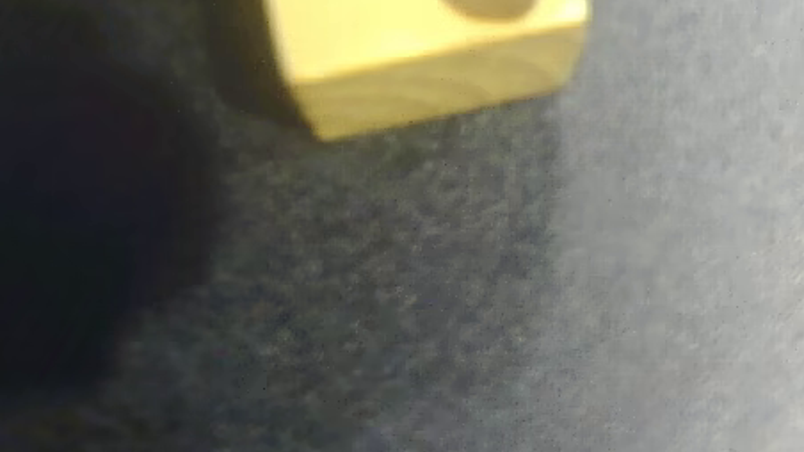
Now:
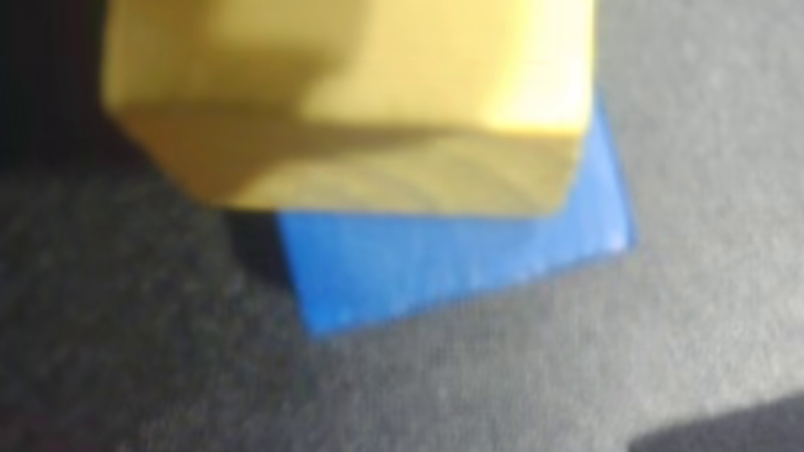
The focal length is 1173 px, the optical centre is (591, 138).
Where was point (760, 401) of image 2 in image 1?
out of view
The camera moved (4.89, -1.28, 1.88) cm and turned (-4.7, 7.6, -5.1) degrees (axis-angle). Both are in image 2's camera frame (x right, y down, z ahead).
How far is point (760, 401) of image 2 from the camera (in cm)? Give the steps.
Same point in image 1: out of view, so can't triangulate
Estimated depth ≈ 9.3 cm
